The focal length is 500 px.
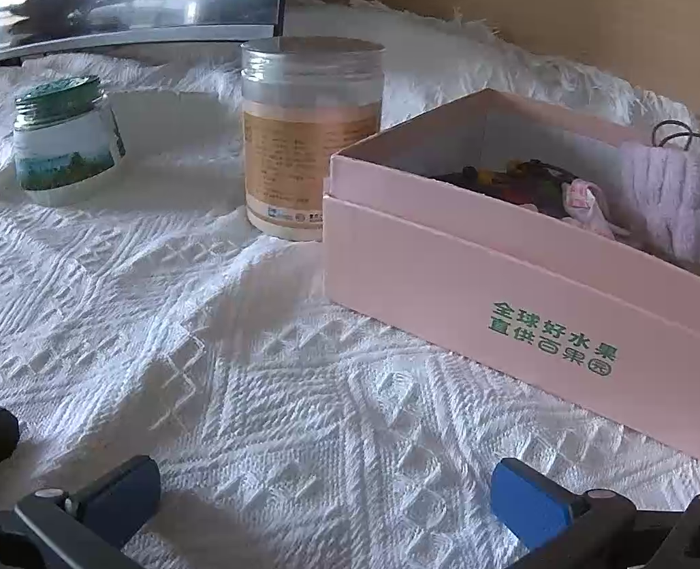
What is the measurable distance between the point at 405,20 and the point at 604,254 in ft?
1.15

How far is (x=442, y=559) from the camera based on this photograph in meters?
0.13

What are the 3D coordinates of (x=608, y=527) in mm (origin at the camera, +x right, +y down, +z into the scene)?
(46, 41, 72)

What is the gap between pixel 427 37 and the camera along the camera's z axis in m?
0.41

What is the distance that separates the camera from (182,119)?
0.43 meters

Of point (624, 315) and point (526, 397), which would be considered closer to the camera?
point (624, 315)

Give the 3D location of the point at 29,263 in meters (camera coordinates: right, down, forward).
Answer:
(-0.195, -0.018, 0.264)

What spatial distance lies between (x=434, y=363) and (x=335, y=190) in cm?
8.4

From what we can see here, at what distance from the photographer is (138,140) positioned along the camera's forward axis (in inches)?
15.48

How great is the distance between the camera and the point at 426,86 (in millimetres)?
391

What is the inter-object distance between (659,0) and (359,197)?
33.3 centimetres

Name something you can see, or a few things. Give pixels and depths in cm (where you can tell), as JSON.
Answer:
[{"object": "black hair tie", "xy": [681, 129]}, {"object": "open pink box", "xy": [555, 318], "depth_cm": 18.1}]

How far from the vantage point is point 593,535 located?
0.07 metres

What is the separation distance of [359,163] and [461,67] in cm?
24.9

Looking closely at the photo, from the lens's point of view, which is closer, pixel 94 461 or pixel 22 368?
pixel 94 461

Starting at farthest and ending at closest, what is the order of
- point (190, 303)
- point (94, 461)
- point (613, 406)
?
point (190, 303) > point (613, 406) > point (94, 461)

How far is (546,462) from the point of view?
167 mm

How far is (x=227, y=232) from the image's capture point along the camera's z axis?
0.29m
